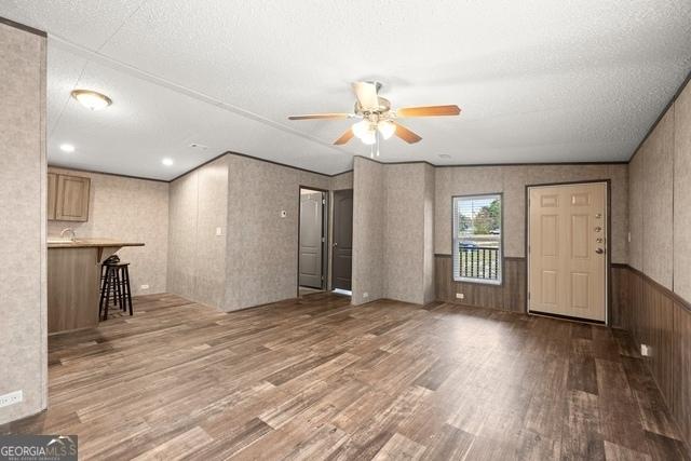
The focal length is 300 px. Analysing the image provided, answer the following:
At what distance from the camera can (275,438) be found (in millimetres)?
1883

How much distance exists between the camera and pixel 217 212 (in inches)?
197

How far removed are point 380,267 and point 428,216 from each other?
1.30 meters

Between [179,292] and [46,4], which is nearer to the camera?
[46,4]

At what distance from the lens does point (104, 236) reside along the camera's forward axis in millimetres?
5848

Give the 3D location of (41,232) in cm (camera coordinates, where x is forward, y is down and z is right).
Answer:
(207, 1, -208)

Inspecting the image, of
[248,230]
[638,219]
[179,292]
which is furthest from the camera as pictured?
[179,292]

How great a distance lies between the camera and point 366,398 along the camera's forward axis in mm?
2359

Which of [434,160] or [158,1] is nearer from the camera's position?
[158,1]

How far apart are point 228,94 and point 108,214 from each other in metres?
4.72

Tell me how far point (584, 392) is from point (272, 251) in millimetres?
4559

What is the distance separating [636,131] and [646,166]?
1.34ft

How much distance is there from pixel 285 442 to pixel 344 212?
16.7 ft

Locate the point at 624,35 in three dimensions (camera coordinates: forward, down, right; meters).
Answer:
(1.79, -1.15, 1.65)

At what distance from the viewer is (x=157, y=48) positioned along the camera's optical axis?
2125mm

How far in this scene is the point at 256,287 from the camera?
5215 mm

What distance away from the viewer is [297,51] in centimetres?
211

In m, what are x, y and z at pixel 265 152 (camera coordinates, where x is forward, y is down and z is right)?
(4.91, -1.26, -1.30)

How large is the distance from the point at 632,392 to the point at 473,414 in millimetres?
1486

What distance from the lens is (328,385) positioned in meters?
2.55

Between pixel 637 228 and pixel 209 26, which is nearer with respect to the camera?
pixel 209 26

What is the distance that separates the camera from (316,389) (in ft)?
8.17

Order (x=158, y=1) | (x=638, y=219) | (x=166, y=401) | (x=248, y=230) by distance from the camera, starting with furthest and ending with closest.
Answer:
(x=248, y=230)
(x=638, y=219)
(x=166, y=401)
(x=158, y=1)
